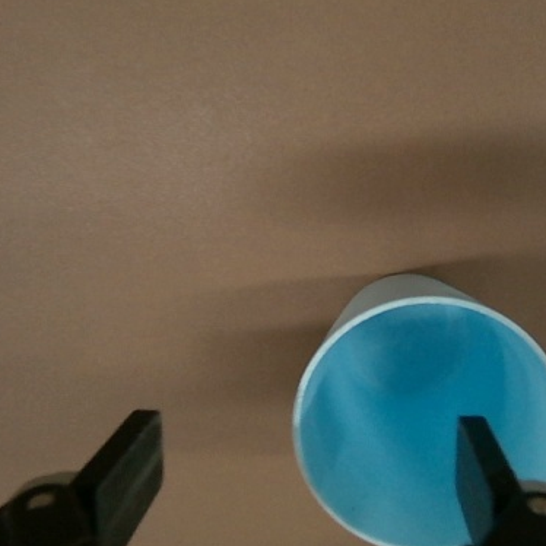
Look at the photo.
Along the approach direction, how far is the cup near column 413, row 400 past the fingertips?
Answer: Looks like 0.072 m.
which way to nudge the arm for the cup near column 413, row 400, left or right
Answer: Looks like right.
